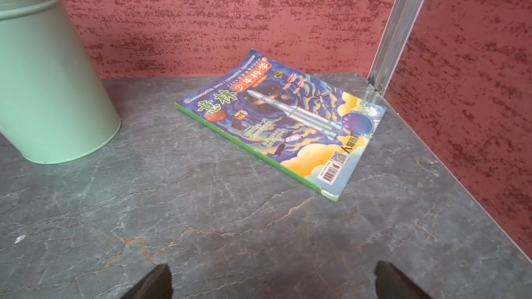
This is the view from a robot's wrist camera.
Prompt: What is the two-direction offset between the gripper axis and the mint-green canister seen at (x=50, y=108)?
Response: Left: 0.219 m and up: 0.031 m

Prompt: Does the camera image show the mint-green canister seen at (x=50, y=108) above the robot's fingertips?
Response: Yes

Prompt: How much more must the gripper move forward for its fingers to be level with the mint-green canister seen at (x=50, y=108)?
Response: 0.143 m

